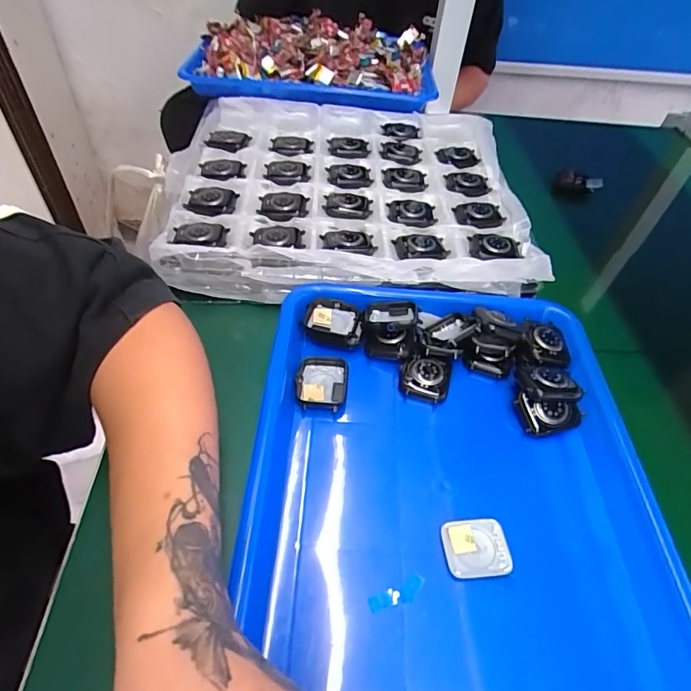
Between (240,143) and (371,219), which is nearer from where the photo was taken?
(371,219)

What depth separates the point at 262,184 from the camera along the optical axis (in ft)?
1.525

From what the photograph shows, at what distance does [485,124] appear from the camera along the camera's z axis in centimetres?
55.8

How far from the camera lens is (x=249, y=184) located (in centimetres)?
46.1

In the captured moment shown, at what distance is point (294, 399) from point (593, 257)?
773mm

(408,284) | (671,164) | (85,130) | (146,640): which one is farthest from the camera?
(85,130)

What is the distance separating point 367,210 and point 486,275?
135 millimetres

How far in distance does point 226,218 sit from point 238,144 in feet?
0.498

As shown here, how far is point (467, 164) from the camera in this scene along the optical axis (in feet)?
1.686

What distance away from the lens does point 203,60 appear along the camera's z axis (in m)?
0.628

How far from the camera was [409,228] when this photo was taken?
0.435 metres

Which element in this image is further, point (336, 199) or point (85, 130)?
point (85, 130)

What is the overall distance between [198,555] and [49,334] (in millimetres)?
156

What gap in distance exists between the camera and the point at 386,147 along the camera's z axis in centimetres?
54.0

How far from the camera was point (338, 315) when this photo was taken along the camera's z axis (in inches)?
15.33

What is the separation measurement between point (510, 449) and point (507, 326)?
9.4cm

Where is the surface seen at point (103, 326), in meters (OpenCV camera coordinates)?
(-0.136, -0.010, 0.258)

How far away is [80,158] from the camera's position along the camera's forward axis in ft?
4.075

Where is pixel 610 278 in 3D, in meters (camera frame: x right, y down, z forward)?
(0.538, -0.137, 0.932)

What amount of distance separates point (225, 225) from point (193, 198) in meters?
0.056

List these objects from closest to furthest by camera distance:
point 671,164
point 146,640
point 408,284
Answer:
point 146,640 < point 408,284 < point 671,164

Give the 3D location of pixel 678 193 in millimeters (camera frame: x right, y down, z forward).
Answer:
(558, -255, 767)

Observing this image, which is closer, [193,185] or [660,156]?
[193,185]
